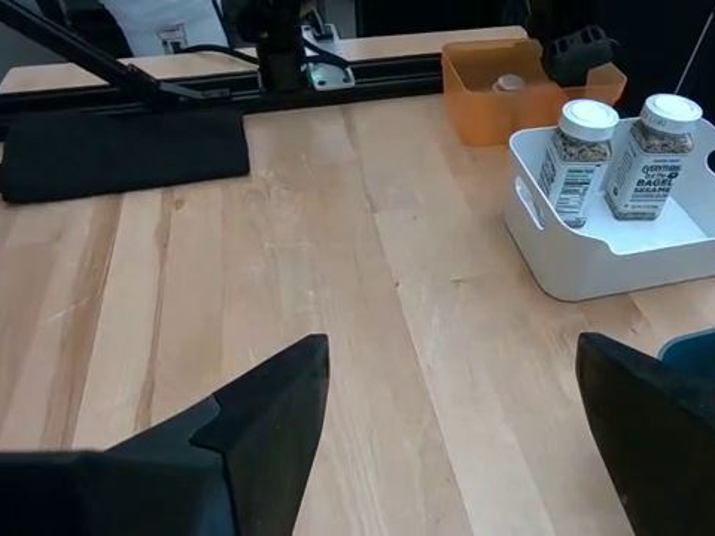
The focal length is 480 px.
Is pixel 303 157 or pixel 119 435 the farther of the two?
pixel 303 157

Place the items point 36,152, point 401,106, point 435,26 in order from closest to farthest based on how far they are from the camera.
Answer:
point 36,152, point 401,106, point 435,26

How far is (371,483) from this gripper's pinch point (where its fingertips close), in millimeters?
221

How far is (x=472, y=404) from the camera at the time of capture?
0.327 meters

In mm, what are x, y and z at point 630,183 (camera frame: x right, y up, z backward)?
(242, 75, -405)

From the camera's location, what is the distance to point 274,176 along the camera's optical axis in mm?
510

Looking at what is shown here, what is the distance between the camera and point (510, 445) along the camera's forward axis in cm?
30.5

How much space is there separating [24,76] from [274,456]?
0.782 metres

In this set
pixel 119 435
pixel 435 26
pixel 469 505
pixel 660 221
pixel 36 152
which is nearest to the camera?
pixel 469 505

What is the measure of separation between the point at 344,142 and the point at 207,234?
0.621ft

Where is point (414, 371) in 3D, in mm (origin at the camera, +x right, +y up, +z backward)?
(42, -75, -347)

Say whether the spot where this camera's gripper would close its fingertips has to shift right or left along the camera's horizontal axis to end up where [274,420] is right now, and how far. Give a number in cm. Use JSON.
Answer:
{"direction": "left", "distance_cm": 3.4}

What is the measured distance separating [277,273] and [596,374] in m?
0.349

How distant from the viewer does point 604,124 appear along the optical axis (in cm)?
35.7

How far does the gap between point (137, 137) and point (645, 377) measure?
56.5cm

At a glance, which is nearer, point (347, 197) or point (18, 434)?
point (18, 434)

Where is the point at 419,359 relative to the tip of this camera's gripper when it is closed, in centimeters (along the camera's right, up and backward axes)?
(2.4, -4.8, -24.6)

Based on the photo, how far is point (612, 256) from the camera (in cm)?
33.8

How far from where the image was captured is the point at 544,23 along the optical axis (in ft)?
1.460

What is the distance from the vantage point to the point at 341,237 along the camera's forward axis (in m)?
0.445

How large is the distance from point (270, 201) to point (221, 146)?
99 millimetres

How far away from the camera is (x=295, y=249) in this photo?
0.437 meters

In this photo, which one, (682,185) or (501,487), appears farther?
(682,185)

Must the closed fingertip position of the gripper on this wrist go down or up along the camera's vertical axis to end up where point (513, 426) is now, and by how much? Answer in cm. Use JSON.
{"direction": "down", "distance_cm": 8.7}

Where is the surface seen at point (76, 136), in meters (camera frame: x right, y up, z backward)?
(-0.293, 0.139, -0.537)

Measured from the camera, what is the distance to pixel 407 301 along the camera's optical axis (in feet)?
1.278

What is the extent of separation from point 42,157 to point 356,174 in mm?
312
